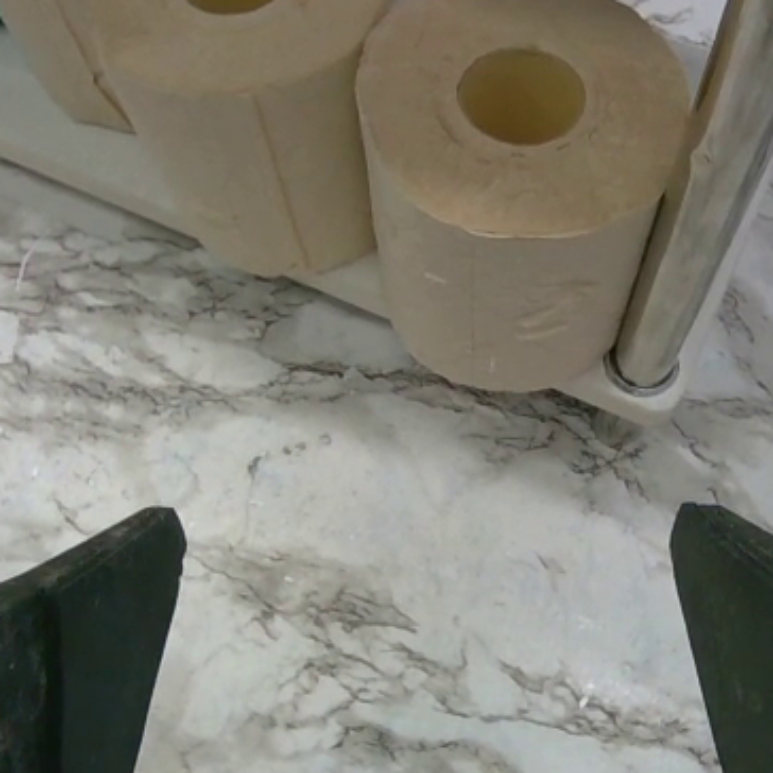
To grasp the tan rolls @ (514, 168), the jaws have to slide right.
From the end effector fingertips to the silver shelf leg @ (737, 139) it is 132 mm.
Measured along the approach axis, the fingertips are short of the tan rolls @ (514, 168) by 140 mm.
